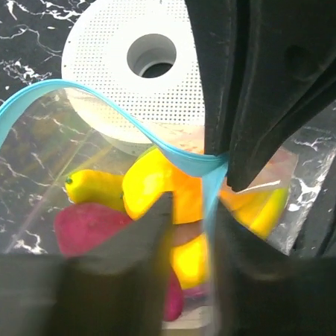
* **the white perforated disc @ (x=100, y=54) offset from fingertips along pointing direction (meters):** 0.231
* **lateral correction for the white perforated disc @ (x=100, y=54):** left
